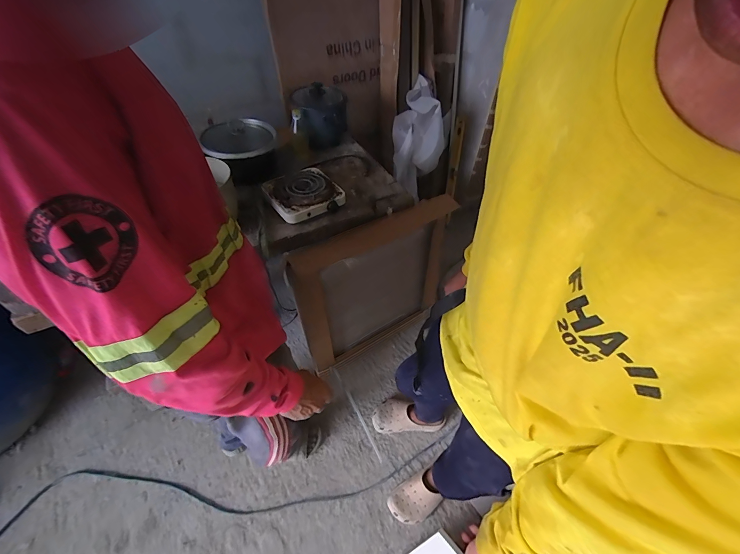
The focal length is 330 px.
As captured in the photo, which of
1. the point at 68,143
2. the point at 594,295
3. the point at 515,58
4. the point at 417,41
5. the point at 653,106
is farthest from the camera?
the point at 417,41

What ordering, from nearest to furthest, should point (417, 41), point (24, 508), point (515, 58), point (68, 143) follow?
point (68, 143) → point (515, 58) → point (24, 508) → point (417, 41)

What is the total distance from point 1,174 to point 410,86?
5.798ft

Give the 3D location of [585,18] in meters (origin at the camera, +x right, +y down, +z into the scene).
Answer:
(0.131, -0.157, 0.201)

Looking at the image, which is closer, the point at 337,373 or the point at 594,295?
the point at 594,295

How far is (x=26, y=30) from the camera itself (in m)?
0.40

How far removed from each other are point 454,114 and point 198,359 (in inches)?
76.40

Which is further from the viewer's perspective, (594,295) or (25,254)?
(25,254)

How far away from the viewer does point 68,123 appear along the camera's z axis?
0.23 m

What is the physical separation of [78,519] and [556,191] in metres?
1.52

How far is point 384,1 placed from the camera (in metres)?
1.46

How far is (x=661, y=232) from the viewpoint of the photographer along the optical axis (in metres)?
0.16

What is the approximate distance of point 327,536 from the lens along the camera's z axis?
100.4cm

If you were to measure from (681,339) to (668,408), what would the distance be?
4.8cm

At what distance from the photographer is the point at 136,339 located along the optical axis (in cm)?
29.1

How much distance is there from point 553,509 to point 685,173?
0.37 meters

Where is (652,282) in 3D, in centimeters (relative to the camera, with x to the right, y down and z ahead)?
(14.9, 0.3, 17.4)

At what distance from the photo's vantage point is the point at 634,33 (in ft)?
0.55

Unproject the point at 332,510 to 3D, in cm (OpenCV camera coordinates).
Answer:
(-11.9, 73.8, 104.9)

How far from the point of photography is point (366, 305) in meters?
1.28

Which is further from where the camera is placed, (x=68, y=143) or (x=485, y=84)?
(x=485, y=84)

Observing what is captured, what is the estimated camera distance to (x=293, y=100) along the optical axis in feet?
4.07

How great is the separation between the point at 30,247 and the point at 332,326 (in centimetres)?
101.0
